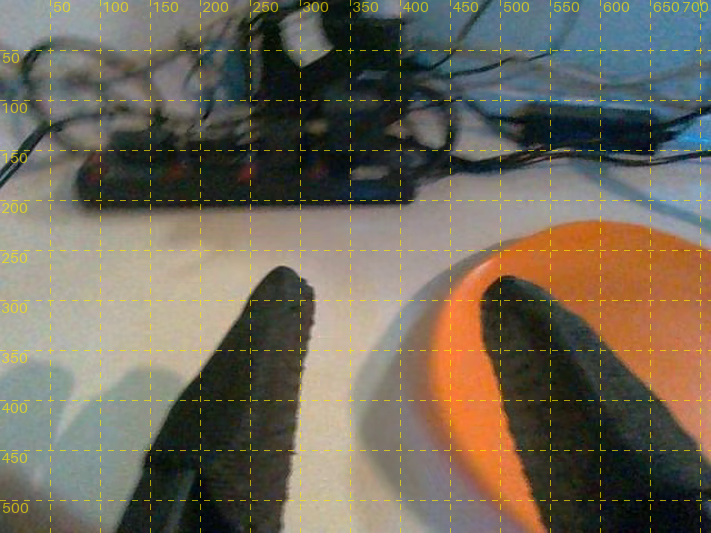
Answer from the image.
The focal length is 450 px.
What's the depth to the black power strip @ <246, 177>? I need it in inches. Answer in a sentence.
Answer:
The distance between the camera and the black power strip @ <246, 177> comes out to 12.6 inches.
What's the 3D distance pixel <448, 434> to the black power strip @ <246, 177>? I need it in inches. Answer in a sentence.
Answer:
A string stretched from pixel <448, 434> to the black power strip @ <246, 177> would measure 8.8 inches.
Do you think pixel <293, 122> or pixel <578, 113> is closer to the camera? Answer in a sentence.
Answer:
Of pixel <293, 122> and pixel <578, 113>, the lower depth value goes to pixel <293, 122>.
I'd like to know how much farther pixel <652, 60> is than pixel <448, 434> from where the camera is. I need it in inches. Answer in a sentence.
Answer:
Pixel <652, 60> sits deeper in the scene than pixel <448, 434>, by 9.6 inches.
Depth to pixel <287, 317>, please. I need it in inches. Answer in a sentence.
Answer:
The depth of pixel <287, 317> is 3.3 inches.
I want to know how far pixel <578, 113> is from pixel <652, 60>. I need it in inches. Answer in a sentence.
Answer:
In the real scene, pixel <578, 113> and pixel <652, 60> are separated by 3.2 inches, point to point.
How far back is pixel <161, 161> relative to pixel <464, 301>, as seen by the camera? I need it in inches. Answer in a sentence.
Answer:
The extra depth of pixel <161, 161> over pixel <464, 301> is 3.8 inches.
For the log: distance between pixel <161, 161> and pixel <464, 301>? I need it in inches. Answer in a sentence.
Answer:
Pixel <161, 161> and pixel <464, 301> sit about 9.3 inches from each other.
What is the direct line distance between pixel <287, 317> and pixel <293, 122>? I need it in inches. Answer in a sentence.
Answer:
As the crow flies, pixel <287, 317> to pixel <293, 122> is 10.5 inches.
